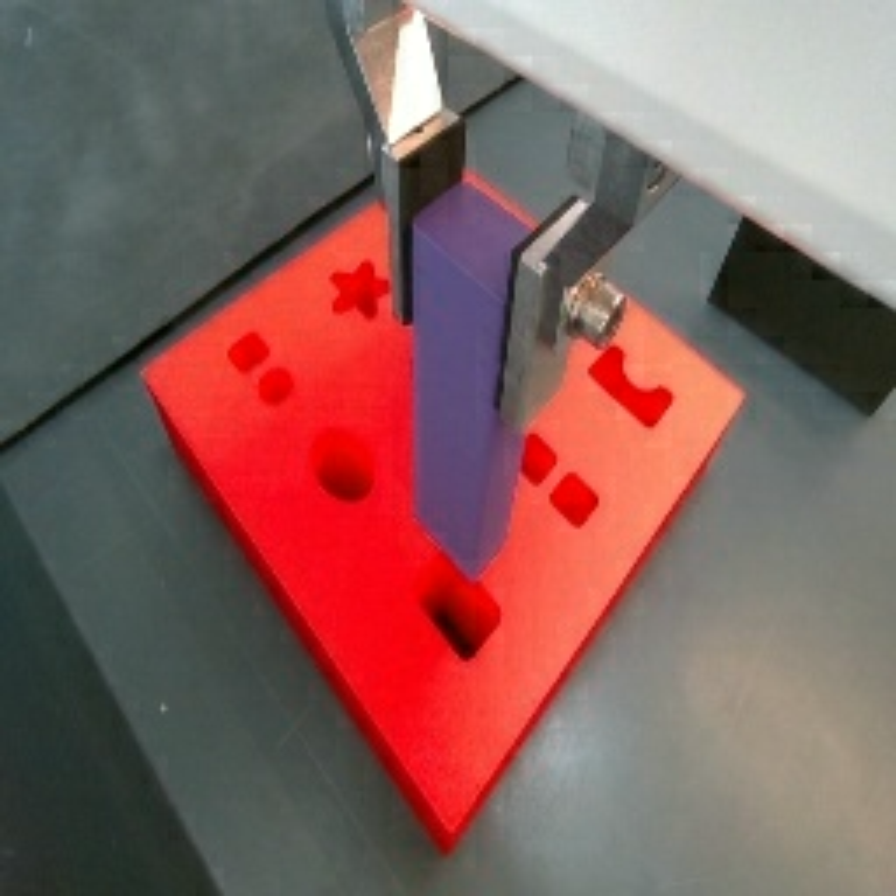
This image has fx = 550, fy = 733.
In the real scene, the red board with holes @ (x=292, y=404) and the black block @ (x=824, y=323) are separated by 33 cm, point to point.
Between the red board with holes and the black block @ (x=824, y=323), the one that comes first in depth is the red board with holes.
